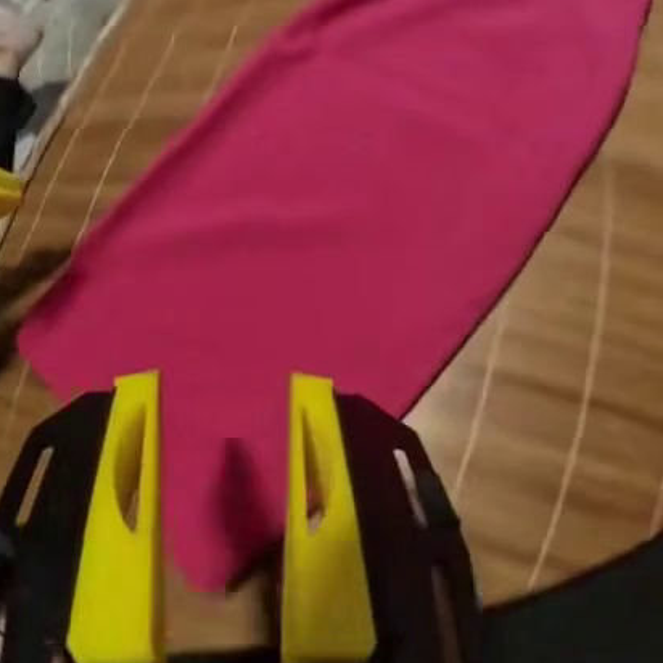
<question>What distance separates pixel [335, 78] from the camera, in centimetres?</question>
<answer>37.4cm</answer>
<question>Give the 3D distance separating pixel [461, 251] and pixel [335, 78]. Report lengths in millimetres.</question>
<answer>199mm</answer>
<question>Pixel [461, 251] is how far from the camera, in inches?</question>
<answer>12.0in</answer>
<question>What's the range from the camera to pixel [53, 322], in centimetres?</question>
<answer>35.4cm</answer>
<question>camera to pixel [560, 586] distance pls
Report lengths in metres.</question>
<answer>0.238m</answer>
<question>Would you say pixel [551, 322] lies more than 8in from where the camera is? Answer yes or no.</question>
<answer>yes</answer>
